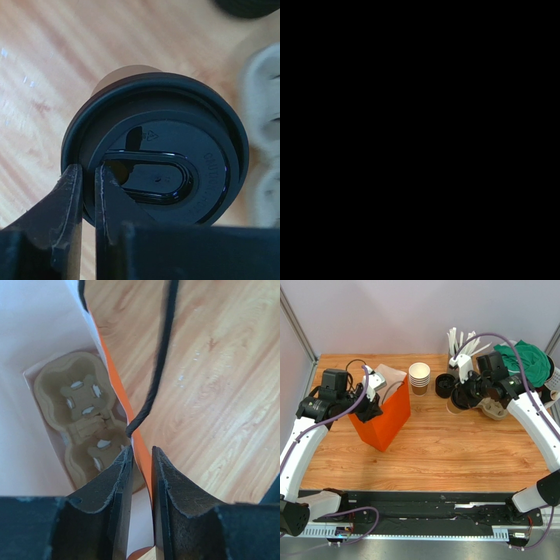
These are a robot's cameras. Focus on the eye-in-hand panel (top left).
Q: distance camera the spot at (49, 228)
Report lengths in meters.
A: About 0.075 meters.
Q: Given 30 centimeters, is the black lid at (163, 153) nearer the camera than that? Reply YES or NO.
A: YES.
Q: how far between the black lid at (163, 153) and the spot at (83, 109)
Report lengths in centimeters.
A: About 4.0 centimeters.
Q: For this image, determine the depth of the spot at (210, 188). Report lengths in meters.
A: About 0.149 meters.
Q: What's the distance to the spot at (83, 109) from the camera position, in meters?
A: About 0.145 meters.
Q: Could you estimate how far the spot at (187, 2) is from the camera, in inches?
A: About 14.6 inches.
